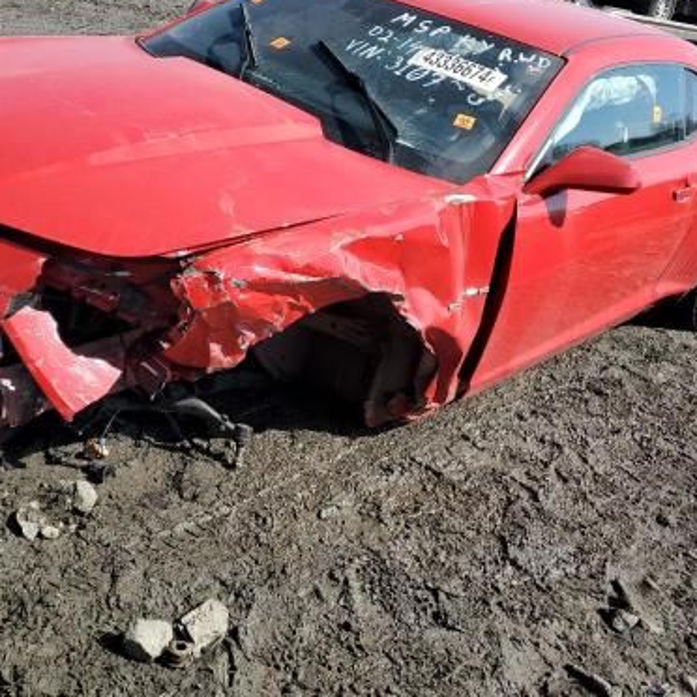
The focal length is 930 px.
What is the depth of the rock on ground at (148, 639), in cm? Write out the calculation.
Opposite edges: (123, 639), (173, 639)
Actual size ≈ 12.1 cm
Apparent size = 173 - 123 = 50 px
Depth = focal length · actual size / apparent size = 930 · 12.1 / 50 = 225.1 cm
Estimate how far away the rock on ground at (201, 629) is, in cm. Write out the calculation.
Opposite edges: (186, 637), (228, 609)
Actual size ≈ 12.5 cm
Apparent size = √((228 - 186)² + (637 - 609)²) = 50 px
Depth = focal length · actual size / apparent size = 930 · 12.5 / 50 = 232.5 cm
